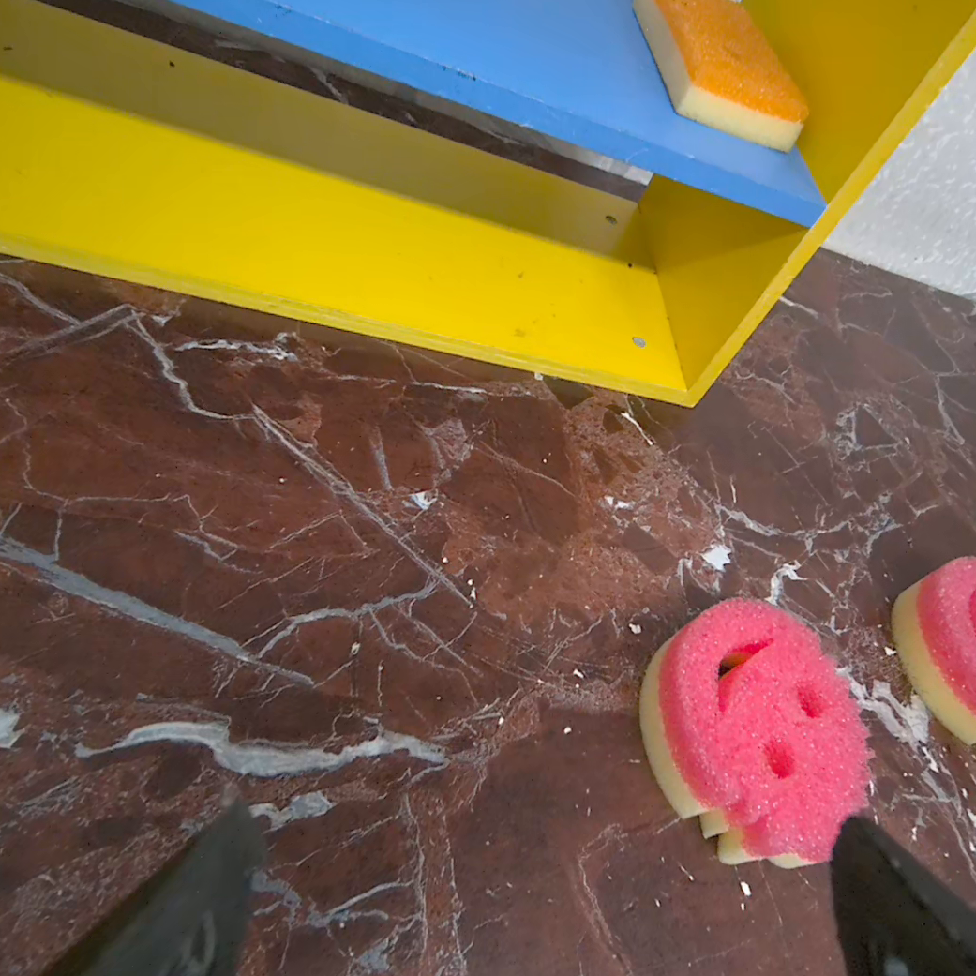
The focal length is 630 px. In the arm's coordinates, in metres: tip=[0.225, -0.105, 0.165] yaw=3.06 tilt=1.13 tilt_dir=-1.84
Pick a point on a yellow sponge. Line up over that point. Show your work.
Yellow sponge: pixel (732, 90)
Where the gripper would land: (360, 938)
Offset right in the picture ≈ 0.103 m
Offset up in the picture ≈ 0.311 m
Picture right, in the arm's axes = (cos(yaw), sin(yaw)) = (cos(3.06), sin(3.06)) = (-0.997, 0.082)
Picture up, in the arm's axes = (-sin(yaw), cos(yaw)) = (-0.082, -0.997)
Move = offset right × picture right + offset up × picture up = 0.103 × (-0.997, 0.082) + 0.311 × (-0.082, -0.997) = (-0.128, -0.302) m
New position = tip + move = (0.225, -0.105) + (-0.128, -0.302) = (0.097, -0.407) m
Distance to move = √((-0.128)² + (-0.302)²) = 0.328 m
Lined up already (within 0.02 m)? 0.328 ≥ 0.02, so no
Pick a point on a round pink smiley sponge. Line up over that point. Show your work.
Round pink smiley sponge: pixel (751, 715)
Where the gripper would land: (360, 938)
Offset right in the picture ≈ 0.148 m
Offset up in the picture ≈ 0.074 m
Picture right, in the arm's axes = (cos(yaw), sin(yaw)) = (cos(3.06), sin(3.06)) = (-0.997, 0.082)
Picture up, in the arm's axes = (-sin(yaw), cos(yaw)) = (-0.082, -0.997)
Move = offset right × picture right + offset up × picture up = 0.148 × (-0.997, 0.082) + 0.074 × (-0.082, -0.997) = (-0.154, -0.062) m
New position = tip + move = (0.225, -0.105) + (-0.154, -0.062) = (0.071, -0.167) m
Distance to move = √((-0.154)² + (-0.062)²) = 0.166 m
Lined up already (within 0.02 m)? 0.166 ≥ 0.02, so no
